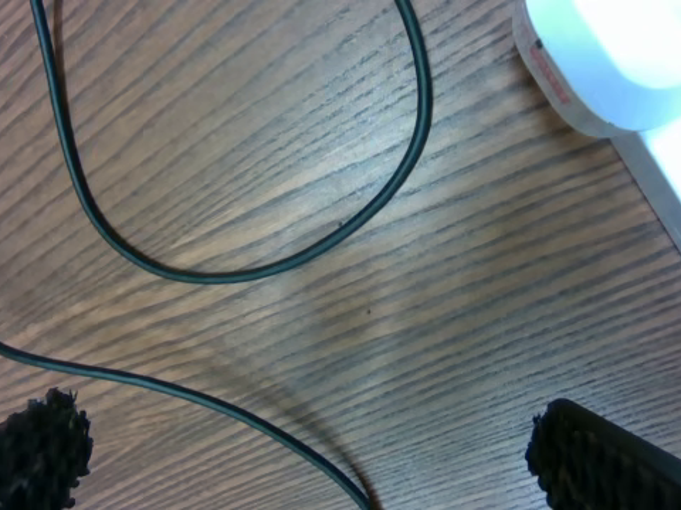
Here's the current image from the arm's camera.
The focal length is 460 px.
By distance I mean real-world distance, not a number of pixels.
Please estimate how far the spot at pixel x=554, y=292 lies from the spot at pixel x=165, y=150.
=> 161mm
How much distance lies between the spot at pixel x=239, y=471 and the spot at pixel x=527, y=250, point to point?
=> 155mm
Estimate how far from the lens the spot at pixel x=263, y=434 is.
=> 200mm
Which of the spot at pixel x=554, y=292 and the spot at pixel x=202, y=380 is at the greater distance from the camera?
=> The spot at pixel x=202, y=380
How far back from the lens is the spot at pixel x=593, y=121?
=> 114mm
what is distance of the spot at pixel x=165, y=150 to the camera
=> 189mm
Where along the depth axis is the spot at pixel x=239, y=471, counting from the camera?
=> 206mm
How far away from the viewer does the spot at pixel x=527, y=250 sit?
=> 165mm
